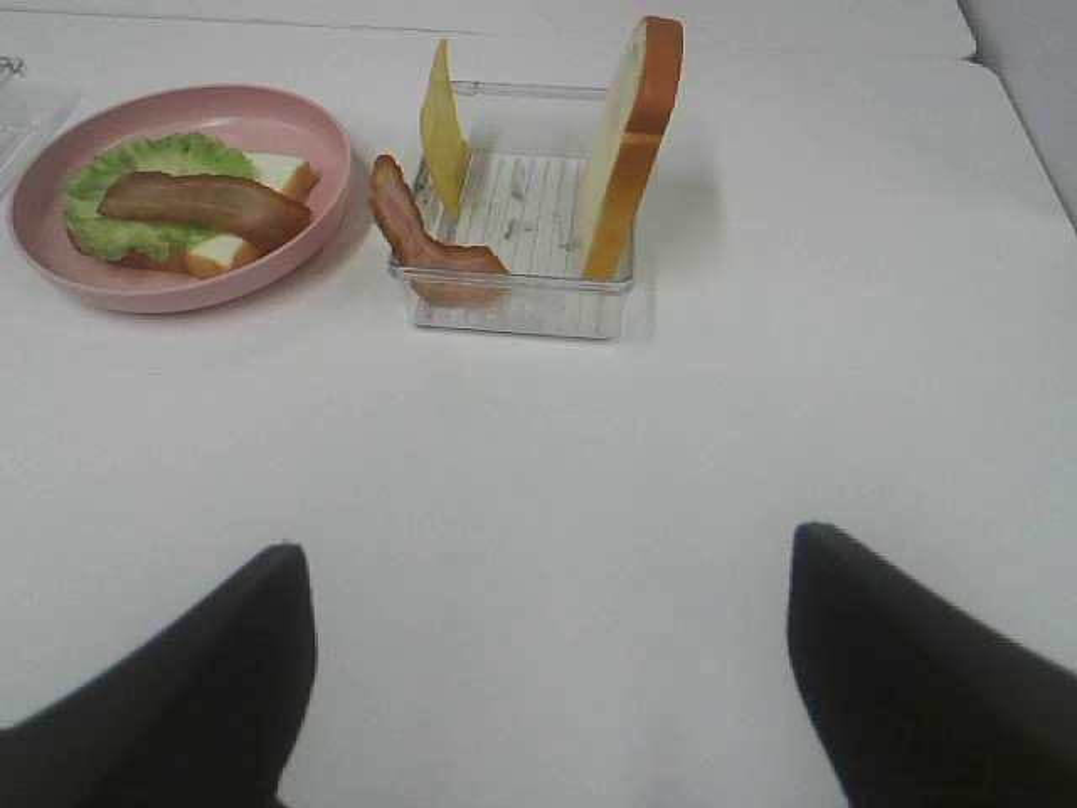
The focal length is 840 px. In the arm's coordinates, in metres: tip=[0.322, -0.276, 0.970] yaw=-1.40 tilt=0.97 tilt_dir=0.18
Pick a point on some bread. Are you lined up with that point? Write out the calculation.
Bread: at (630, 142)
Going straight down, the gripper lands: below the picture
Gap right in the picture ≈ 0.050 m
Gap up in the picture ≈ 0.295 m
Picture right, in the arm's axes = (cos(yaw), sin(yaw)) = (cos(-1.40), sin(-1.40)) = (0.170, -0.985)
Picture up, in the arm's axes = (-sin(yaw), cos(yaw)) = (0.985, 0.170)
Move = gap right × picture right + gap up × picture up = 0.050 × (0.170, -0.985) + 0.295 × (0.985, 0.170) = (0.299, 0.001) m
New position = tip + move = (0.322, -0.276) + (0.299, 0.001) = (0.621, -0.275) m
Distance to move = √(0.299² + 0.001²) = 0.299 m
Lined up (within 0.02 m)? 0.299 ≥ 0.02, so no
